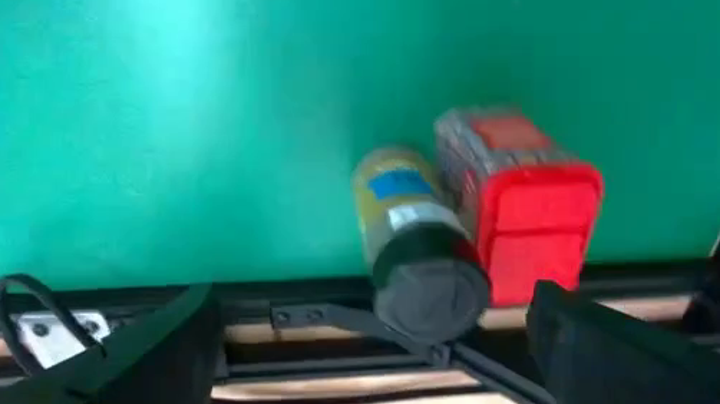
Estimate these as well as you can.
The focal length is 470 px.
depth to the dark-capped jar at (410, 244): 7.0 inches.
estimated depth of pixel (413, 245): 7.0 inches.
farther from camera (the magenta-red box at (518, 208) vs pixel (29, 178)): Pixel (29, 178).
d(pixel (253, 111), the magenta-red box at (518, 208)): 5.5 inches.
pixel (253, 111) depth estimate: 9.5 inches.
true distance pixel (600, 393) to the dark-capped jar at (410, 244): 4.0 inches.
